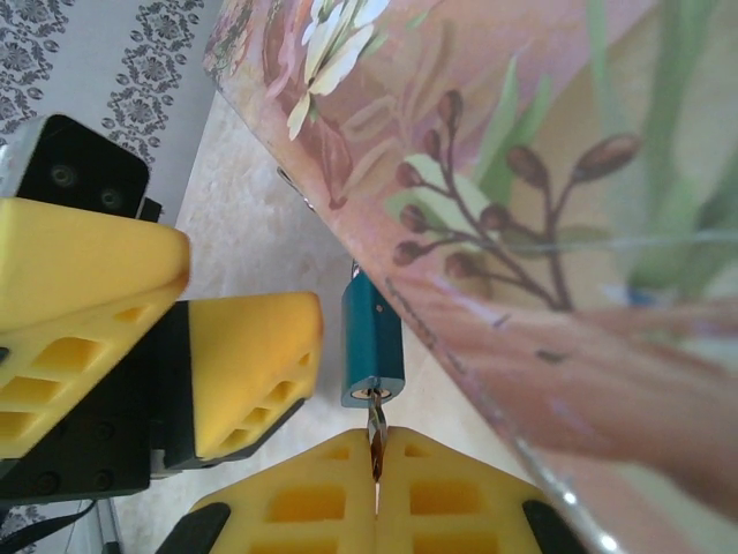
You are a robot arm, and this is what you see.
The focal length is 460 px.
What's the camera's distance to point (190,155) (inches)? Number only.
24.6
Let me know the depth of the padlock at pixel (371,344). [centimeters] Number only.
8.4
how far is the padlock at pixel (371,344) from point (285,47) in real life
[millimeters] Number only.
73
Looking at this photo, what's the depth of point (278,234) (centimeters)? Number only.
29.3
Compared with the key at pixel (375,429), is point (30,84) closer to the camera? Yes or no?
no
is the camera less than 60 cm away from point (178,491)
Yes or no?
yes
